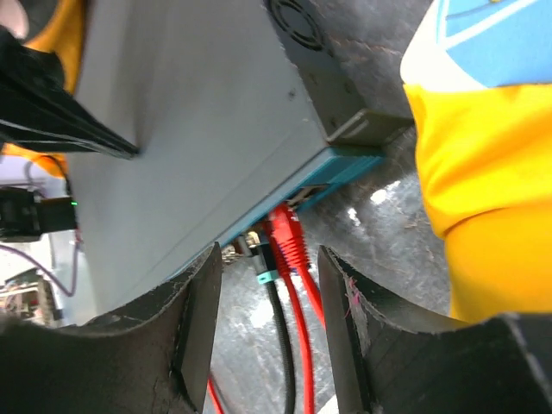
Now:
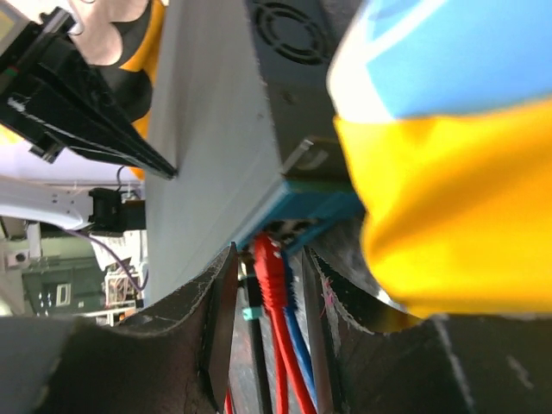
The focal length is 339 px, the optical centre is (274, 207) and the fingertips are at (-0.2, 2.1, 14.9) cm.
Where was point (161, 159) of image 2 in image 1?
[123, 141]
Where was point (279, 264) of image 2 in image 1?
[298, 227]
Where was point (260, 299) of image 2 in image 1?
[276, 264]
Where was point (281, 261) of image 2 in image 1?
[298, 224]
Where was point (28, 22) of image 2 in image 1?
out of view
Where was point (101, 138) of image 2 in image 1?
[55, 126]
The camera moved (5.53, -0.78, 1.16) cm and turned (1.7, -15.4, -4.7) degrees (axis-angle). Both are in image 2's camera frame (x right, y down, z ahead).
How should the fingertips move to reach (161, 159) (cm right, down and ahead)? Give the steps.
Same point in image 1: (123, 141)
Lens distortion: small
Without the rotation = (123, 141) rotated by (-1.7, 15.4, 4.7) degrees = (228, 148)
Shift in x = 228 - 161 = 67 px
Pixels from centre = 228 - 274 = -46 px
Depth = (focal length * move right - pixels from centre * move ahead) / shift = (339 * 5.53 - (-46) * 1.16) / 67 = (1874.67 - (-53.36)) / 67 = 1928.03 / 67 = 28.8 cm
Right of the camera = (x - centre x) * depth / focal length = (161 - 274) * 28.8 / 339 = -9.6 cm
Down from the camera = (y - centre y) * depth / focal length = (159 - 207) * 28.8 / 339 = -4.1 cm
From the fingertips = (right, down, depth) - fingertips = (-9.6, -4.1, 28.8) - (-0.2, 2.1, 14.9) = (-9.4, -6.2, 13.9) cm
Would the fingertips close on that exact spot? no
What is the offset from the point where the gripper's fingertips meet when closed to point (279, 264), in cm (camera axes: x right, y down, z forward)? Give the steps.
Same point in image 1: (298, 227)
Lens distortion: small
Without the rotation = (298, 227) rotated by (-1.7, 15.4, 4.7) degrees = (391, 245)
Shift in x = 391 - 279 = 112 px
Pixels from centre = 391 - 274 = 117 px
Depth = (focal length * move right - pixels from centre * move ahead) / shift = (339 * 5.53 - 117 * 1.16) / 112 = (1874.67 - 135.72) / 112 = 1738.95 / 112 = 15.5 cm
Right of the camera = (x - centre x) * depth / focal length = (279 - 274) * 15.5 / 339 = 0.2 cm
Down from the camera = (y - centre y) * depth / focal length = (264 - 207) * 15.5 / 339 = 2.6 cm
From the fingertips = (right, down, depth) - fingertips = (0.2, 2.6, 15.5) - (-0.2, 2.1, 14.9) = (0.4, 0.5, 0.6) cm
Would the fingertips close on that exact spot? yes
